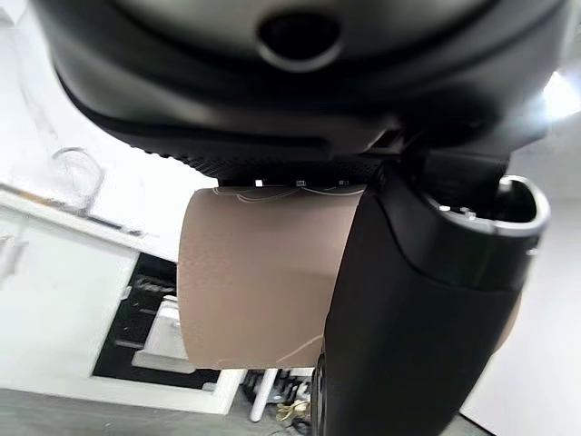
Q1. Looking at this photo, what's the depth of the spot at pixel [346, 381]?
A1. 6.8 cm

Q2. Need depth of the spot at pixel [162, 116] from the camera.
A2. 5.4 cm

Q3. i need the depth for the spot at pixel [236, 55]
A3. 4.6 cm

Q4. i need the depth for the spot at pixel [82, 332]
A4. 117.2 cm

